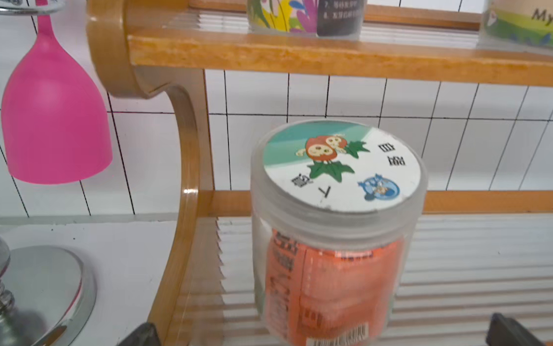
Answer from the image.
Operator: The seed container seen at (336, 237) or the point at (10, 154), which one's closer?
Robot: seed container seen at (336, 237)
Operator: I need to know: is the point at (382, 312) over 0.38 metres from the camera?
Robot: Nope
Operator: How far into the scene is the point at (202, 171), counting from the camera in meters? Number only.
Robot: 0.21
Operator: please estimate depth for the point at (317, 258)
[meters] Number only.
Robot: 0.14
